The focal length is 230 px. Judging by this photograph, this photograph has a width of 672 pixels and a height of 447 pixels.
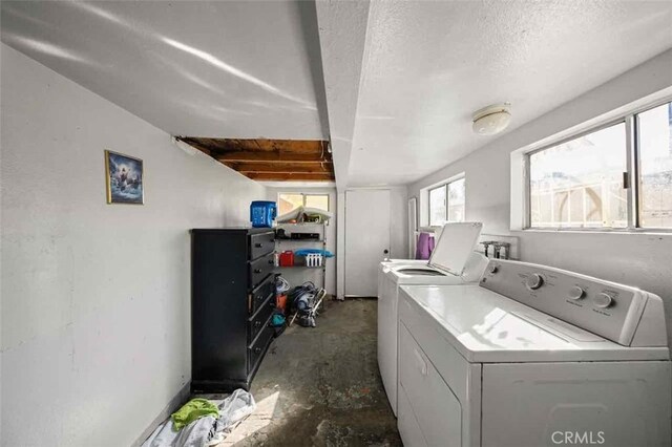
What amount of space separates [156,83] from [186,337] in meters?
1.83

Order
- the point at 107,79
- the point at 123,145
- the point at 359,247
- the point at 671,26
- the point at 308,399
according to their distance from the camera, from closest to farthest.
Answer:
the point at 671,26 → the point at 107,79 → the point at 123,145 → the point at 308,399 → the point at 359,247

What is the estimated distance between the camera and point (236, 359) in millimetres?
1908

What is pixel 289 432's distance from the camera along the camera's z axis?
1.52 metres

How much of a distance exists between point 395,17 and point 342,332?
3027mm

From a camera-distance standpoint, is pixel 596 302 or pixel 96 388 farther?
pixel 96 388

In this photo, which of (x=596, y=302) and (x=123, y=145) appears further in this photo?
(x=123, y=145)

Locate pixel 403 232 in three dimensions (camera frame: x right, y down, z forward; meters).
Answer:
(1.27, 0.17, 4.21)

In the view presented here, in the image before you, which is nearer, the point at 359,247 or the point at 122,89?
the point at 122,89

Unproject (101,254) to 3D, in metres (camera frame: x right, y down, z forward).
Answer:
(-1.21, 0.16, 1.16)

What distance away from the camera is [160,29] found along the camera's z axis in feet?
2.50

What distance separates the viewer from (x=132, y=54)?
867mm

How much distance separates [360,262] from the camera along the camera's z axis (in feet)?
13.7

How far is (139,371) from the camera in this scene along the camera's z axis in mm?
1400

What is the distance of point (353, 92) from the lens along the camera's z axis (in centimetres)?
103

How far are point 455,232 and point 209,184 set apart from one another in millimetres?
2362

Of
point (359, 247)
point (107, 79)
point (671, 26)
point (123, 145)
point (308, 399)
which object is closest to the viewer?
point (671, 26)

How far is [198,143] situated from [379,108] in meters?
1.59

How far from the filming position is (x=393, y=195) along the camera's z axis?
4219mm

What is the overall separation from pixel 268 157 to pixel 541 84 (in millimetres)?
2083

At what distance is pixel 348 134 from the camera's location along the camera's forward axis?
4.87 feet

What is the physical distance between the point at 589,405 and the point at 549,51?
1275 mm

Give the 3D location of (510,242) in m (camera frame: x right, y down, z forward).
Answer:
(1.31, 0.15, 1.69)
